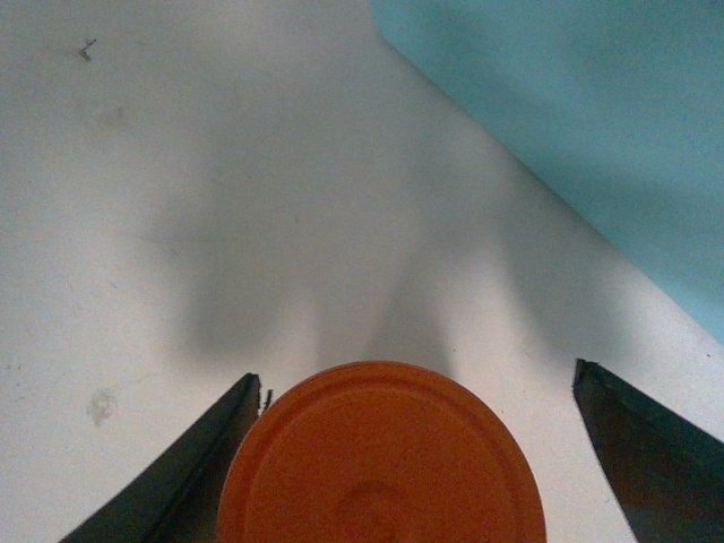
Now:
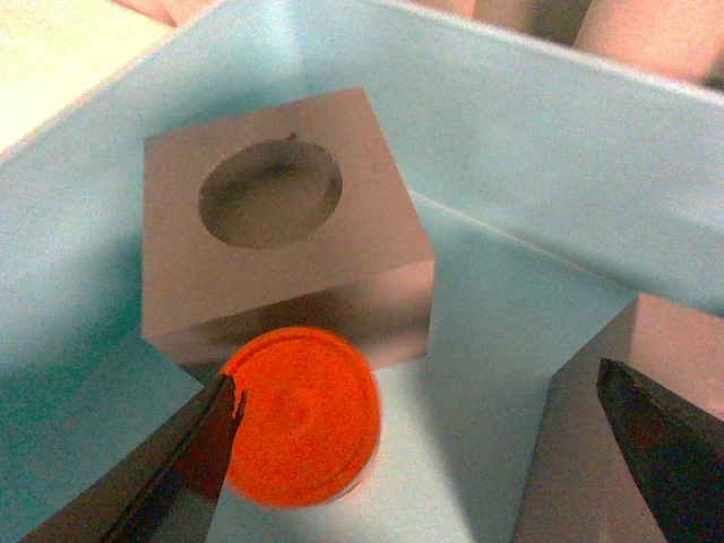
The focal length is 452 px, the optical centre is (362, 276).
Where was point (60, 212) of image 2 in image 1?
out of view
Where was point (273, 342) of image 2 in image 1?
moved
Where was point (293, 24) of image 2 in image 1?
out of view
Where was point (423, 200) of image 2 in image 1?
out of view
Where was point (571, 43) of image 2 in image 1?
out of view
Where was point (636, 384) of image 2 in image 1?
on the gripper
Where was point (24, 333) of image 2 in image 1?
out of view
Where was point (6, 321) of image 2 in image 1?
out of view
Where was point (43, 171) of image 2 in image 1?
out of view
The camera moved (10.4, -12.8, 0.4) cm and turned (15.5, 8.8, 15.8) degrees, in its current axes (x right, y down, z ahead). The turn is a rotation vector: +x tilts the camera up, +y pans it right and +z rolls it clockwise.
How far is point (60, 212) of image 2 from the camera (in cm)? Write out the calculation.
Same point in image 1: out of view, so can't triangulate
Depth ≈ 17.1 cm
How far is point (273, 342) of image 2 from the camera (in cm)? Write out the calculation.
Same point in image 1: it moved, so can't triangulate
Depth ≈ 12.8 cm
